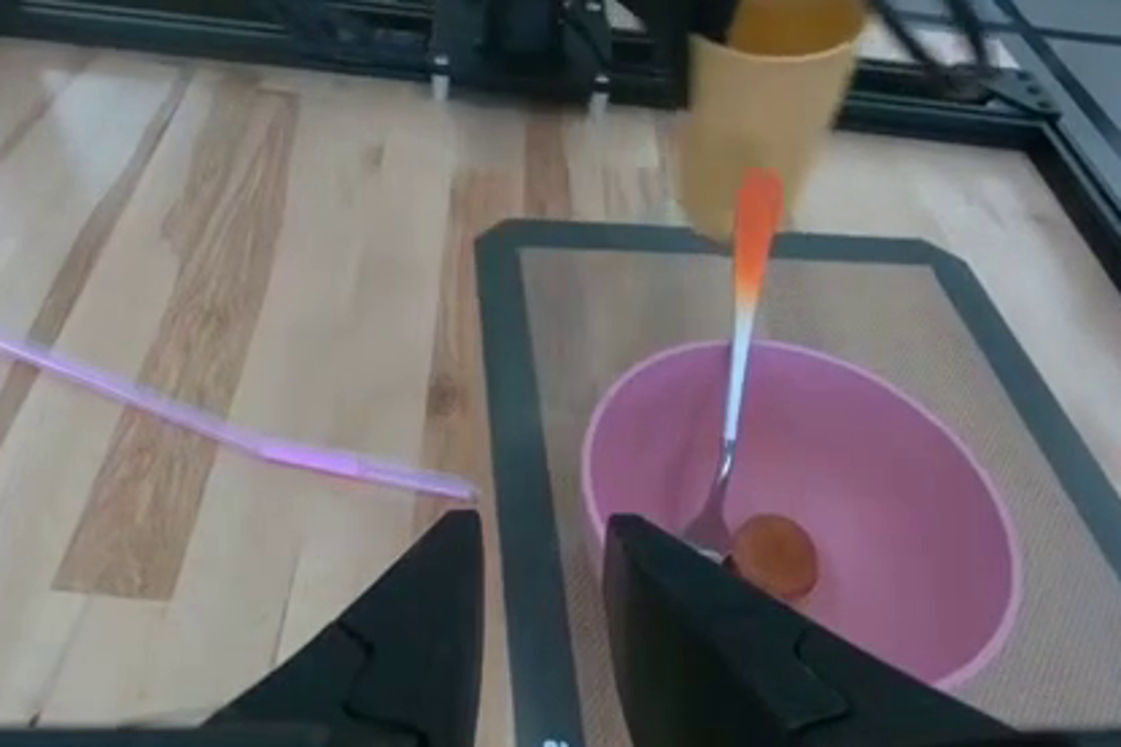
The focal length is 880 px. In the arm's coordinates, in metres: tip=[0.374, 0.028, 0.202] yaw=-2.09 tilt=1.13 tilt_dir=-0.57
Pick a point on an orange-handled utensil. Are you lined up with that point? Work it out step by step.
Orange-handled utensil: pixel (753, 249)
Going straight down, the gripper lands: below the image
Gap right in the image ~ 0.114 m
Gap up in the image ~ 0.220 m
Image right, in the arm's axes = (cos(yaw), sin(yaw)) = (cos(-2.09), sin(-2.09)) = (-0.496, -0.868)
Image up, in the arm's axes = (-sin(yaw), cos(yaw)) = (0.868, -0.496)
Move = gap right * image right + gap up * image up = 0.114 * (-0.496, -0.868) + 0.220 * (0.868, -0.496) = (0.134, -0.208) m
New position = tip + move = (0.374, 0.028) + (0.134, -0.208) = (0.508, -0.180) m
Distance to move = sqrt(0.134**2 + (-0.208)**2) = 0.247 m
Lined up (within 0.02 m)? 0.247 >= 0.02, so no
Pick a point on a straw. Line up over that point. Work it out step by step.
Straw: pixel (313, 457)
Going straight down, the gripper lands: below the image
Gap right in the image ~ -0.057 m
Gap up in the image ~ 0.182 m
Image right, in the arm's axes = (cos(yaw), sin(yaw)) = (cos(-2.09), sin(-2.09)) = (-0.496, -0.868)
Image up, in the arm's axes = (-sin(yaw), cos(yaw)) = (0.868, -0.496)
Move = gap right * image right + gap up * image up = -0.057 * (-0.496, -0.868) + 0.182 * (0.868, -0.496) = (0.186, -0.041) m
New position = tip + move = (0.374, 0.028) + (0.186, -0.041) = (0.560, -0.013) m
Distance to move = sqrt(0.186**2 + (-0.041)**2) = 0.190 m
Lined up before the move (within 0.02 m)? 0.190 >= 0.02, so no
